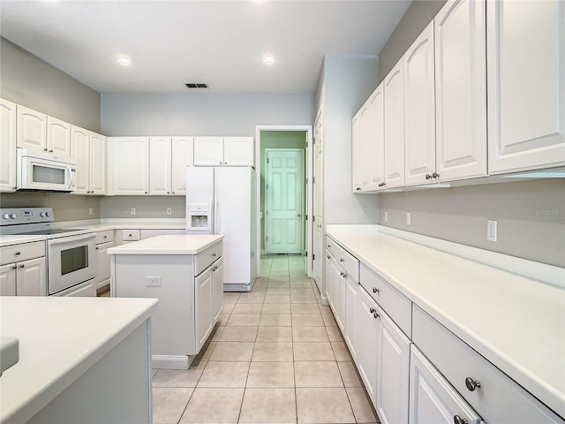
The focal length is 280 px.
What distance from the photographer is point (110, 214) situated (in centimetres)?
459

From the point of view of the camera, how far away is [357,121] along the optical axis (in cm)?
301

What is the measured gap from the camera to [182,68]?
364cm

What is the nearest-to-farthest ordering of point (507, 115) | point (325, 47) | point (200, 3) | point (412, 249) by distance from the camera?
point (507, 115) → point (412, 249) → point (200, 3) → point (325, 47)

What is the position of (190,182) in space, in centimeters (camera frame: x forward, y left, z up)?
(383, 126, 40)

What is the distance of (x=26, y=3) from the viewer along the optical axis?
7.98 ft

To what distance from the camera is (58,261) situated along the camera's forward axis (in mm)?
2791

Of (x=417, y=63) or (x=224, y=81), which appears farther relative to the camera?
(x=224, y=81)

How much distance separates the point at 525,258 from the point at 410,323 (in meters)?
0.66

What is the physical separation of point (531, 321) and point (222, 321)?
2.63 metres

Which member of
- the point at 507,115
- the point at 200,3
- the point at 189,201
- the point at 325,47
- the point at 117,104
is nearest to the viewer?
the point at 507,115

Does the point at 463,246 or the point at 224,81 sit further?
the point at 224,81

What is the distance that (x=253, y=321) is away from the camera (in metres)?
2.89

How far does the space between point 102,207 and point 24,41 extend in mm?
2337

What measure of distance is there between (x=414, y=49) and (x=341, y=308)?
1.92 meters

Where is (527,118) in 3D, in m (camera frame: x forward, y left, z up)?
(0.93, -0.81, 0.31)

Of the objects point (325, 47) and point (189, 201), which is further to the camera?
point (189, 201)

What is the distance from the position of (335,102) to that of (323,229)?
4.82ft

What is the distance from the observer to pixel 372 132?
2531mm

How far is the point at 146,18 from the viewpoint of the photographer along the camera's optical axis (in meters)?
2.64

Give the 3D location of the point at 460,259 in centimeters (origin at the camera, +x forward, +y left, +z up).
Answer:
(163, -103, -27)

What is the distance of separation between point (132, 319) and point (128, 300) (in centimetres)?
16

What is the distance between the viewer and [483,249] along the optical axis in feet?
4.99
